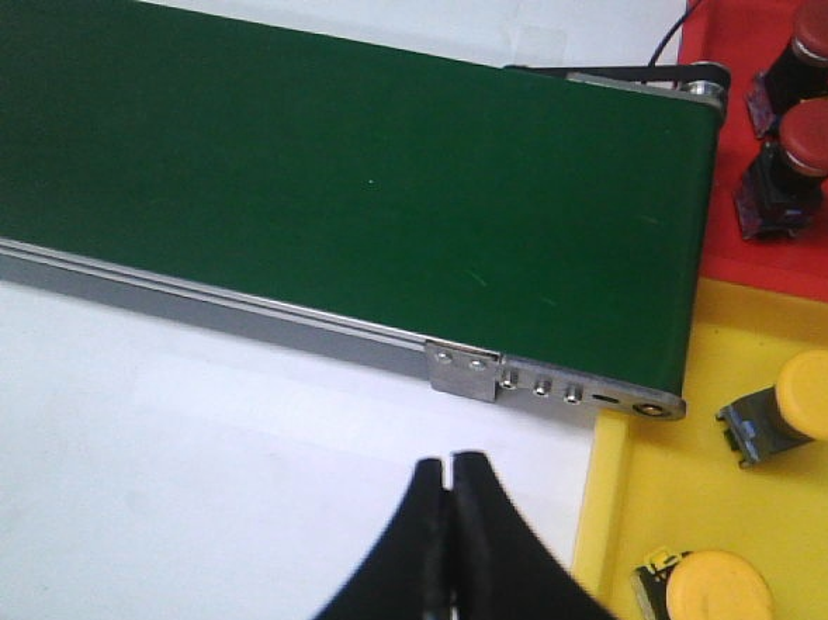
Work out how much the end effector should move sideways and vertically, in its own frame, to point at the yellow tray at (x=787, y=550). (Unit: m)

Right by 0.157 m, then down by 0.145 m

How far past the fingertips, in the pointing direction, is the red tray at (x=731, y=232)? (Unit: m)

0.285 m

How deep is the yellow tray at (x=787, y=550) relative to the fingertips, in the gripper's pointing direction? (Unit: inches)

6.8 in

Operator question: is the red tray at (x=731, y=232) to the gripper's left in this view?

No

